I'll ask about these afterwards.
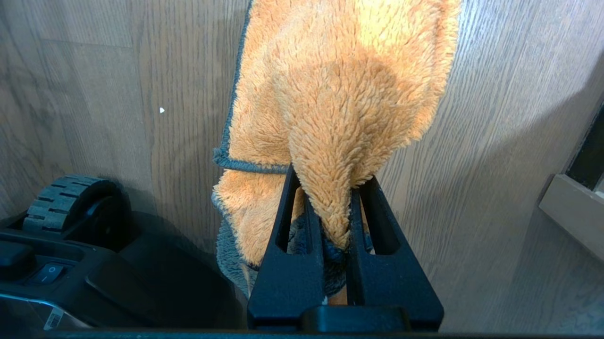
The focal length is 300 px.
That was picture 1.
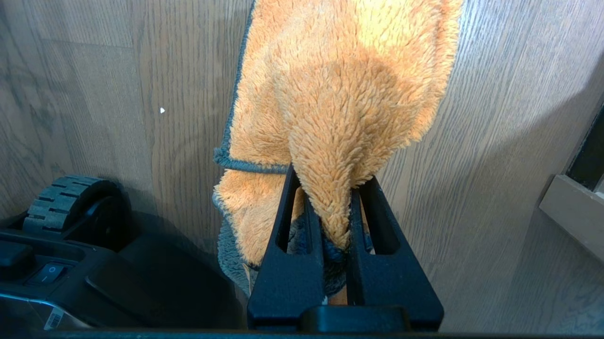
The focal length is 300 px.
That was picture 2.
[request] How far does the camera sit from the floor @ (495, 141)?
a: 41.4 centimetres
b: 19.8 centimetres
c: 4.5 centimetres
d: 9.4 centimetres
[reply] a
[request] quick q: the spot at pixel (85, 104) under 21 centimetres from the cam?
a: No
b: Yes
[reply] a
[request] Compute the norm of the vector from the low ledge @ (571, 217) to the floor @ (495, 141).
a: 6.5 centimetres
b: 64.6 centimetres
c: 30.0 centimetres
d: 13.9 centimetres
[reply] d
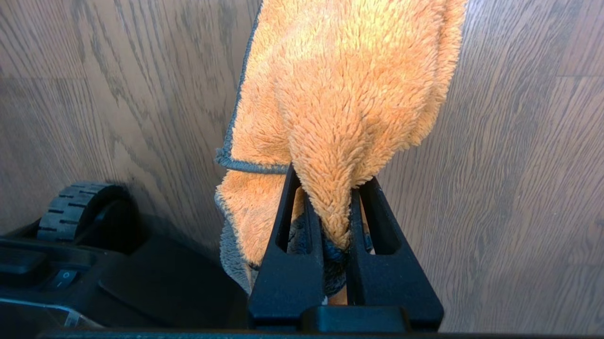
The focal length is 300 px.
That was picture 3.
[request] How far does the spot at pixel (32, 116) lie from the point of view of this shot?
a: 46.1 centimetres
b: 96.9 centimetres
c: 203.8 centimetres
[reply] a
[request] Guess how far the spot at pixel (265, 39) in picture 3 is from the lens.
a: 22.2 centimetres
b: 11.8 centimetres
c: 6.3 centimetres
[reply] b
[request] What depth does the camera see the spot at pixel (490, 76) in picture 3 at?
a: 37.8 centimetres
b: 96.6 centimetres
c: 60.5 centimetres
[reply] a
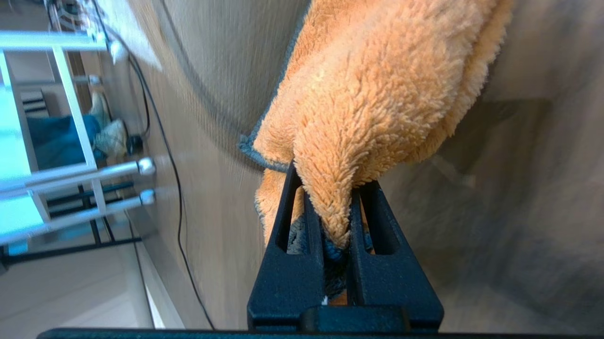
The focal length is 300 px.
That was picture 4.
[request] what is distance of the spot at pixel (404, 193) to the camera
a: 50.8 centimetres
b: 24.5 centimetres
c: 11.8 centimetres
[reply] b
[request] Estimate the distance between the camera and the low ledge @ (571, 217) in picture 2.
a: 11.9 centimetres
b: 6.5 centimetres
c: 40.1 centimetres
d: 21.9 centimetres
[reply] c
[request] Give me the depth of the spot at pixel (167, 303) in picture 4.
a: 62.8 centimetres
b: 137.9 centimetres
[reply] b
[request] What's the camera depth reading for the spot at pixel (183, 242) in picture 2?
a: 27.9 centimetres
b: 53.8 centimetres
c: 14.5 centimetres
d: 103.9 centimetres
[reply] b
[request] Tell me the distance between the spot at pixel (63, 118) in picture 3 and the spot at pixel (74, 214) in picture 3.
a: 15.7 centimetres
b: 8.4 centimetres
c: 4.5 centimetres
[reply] a
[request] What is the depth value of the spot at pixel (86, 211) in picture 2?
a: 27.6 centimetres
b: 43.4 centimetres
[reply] b
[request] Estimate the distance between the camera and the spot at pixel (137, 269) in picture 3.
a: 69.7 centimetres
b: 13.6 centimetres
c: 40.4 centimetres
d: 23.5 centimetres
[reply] c
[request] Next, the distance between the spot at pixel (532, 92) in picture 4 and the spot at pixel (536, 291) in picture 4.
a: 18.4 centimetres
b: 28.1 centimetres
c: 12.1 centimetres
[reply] c
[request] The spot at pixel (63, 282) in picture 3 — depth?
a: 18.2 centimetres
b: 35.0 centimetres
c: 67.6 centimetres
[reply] b
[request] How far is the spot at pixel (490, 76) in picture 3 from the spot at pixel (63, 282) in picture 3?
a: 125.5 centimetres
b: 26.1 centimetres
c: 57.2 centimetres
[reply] c
